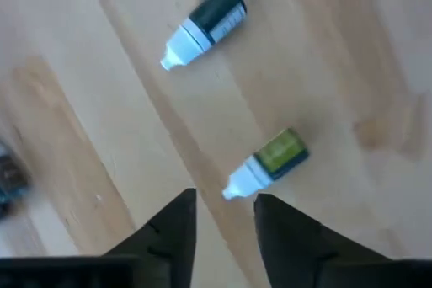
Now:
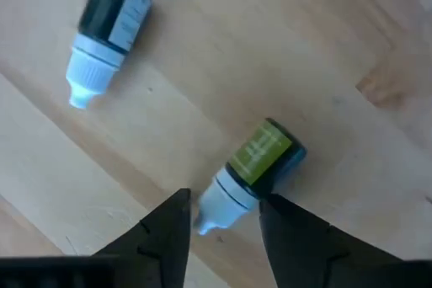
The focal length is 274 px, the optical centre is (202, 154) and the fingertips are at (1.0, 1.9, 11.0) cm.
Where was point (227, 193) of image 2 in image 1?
[253, 174]
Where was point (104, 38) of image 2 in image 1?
[207, 31]
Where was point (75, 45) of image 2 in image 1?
[182, 25]
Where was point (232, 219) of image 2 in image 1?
[251, 191]
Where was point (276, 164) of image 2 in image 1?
[289, 162]
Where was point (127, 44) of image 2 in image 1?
[218, 39]
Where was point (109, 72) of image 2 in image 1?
[197, 53]
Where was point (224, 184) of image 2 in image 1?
[252, 166]
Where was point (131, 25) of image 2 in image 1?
[227, 28]
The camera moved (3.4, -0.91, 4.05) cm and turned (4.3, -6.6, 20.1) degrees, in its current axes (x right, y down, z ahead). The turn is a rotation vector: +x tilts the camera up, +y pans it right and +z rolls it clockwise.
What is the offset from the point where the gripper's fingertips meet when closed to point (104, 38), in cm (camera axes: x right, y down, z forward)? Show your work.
Same point in image 1: (207, 31)
Lens distortion: small
Without the rotation = (207, 31) rotated by (-4.3, 6.6, -20.1) degrees = (200, 55)
Shift in x = 200 - 104 = 96 px
Pixels from centre = 200 - 202 = -2 px
Depth = (focal length * move right - pixels from centre * move ahead) / shift = (274 * 3.4 - (-2) * 4.05) / 96 = (931.6 - (-8.1)) / 96 = 939.7 / 96 = 9.8 cm
Right of the camera = (x - centre x) * depth / focal length = (104 - 202) * 9.8 / 274 = -3.5 cm
Down from the camera = (y - centre y) * depth / focal length = (38 - 154) * 9.8 / 274 = -4.1 cm
From the fingertips = (right, down, depth) - fingertips = (-3.5, -4.1, 9.8) - (1.0, 1.9, 11.0) = (-4.5, -6.0, -1.2) cm
Between the fingers? no
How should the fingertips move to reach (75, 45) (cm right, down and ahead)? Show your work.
Same point in image 1: (182, 25)
Lens distortion: small
Without the rotation = (182, 25) rotated by (-4.3, 6.6, -20.1) degrees = (175, 59)
Shift in x = 175 - 75 = 100 px
Pixels from centre = 175 - 202 = -27 px
Depth = (focal length * move right - pixels from centre * move ahead) / shift = (274 * 3.4 - (-27) * 4.05) / 100 = (931.6 - (-109.35)) / 100 = 1040.95 / 100 = 10.4 cm
Right of the camera = (x - centre x) * depth / focal length = (75 - 202) * 10.4 / 274 = -4.8 cm
Down from the camera = (y - centre y) * depth / focal length = (45 - 154) * 10.4 / 274 = -4.1 cm
From the fingertips = (right, down, depth) - fingertips = (-4.8, -4.1, 10.4) - (1.0, 1.9, 11.0) = (-5.8, -6.0, -0.6) cm
Between the fingers? no
